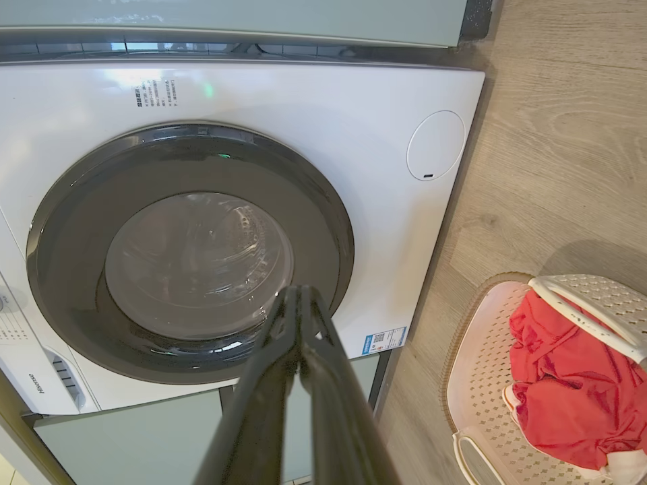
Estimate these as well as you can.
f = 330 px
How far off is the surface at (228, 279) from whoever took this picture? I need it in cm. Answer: 57.8 cm
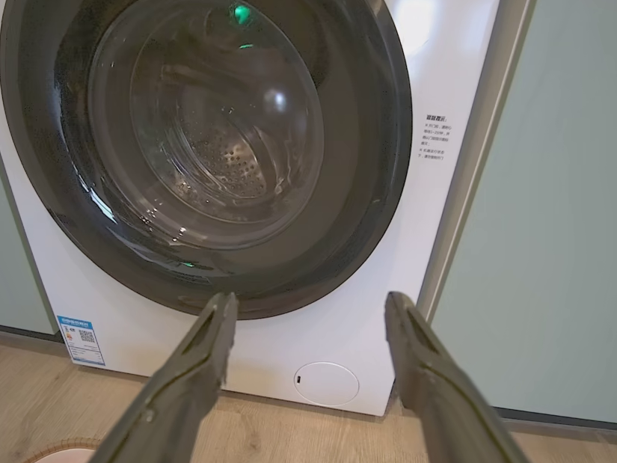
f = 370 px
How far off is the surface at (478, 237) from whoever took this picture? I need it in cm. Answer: 48.6 cm
